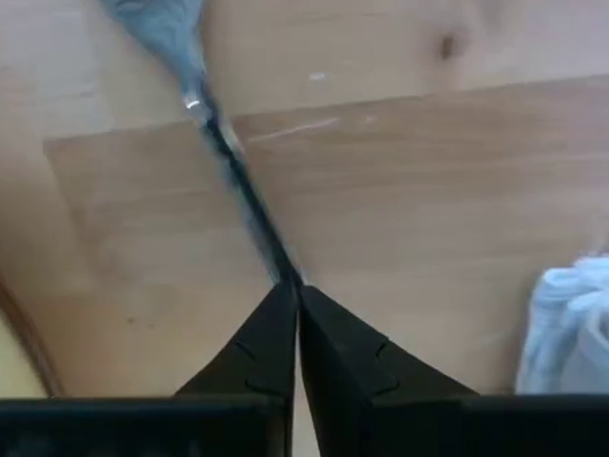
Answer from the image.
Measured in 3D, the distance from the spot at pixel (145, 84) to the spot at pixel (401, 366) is 8.0 cm.
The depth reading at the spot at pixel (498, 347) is 13.8 cm.
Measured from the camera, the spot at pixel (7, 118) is 9.8 cm away.
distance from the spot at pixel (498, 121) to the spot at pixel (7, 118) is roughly 11.6 cm
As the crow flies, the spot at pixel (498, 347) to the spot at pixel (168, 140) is 11.3 cm.
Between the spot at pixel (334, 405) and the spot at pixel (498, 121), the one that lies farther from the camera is the spot at pixel (498, 121).
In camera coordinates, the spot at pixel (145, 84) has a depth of 9.7 cm.
